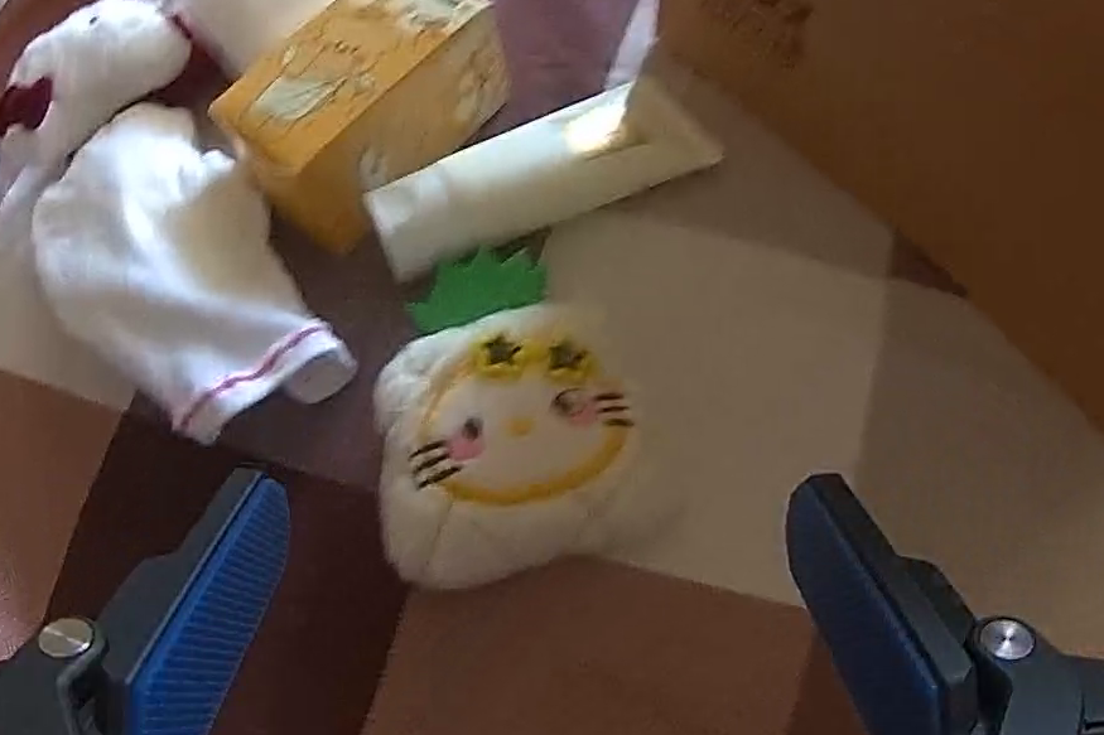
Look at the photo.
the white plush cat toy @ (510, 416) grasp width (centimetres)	6.3
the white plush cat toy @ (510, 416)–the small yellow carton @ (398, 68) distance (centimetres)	10.6
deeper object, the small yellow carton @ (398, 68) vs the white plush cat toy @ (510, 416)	small yellow carton
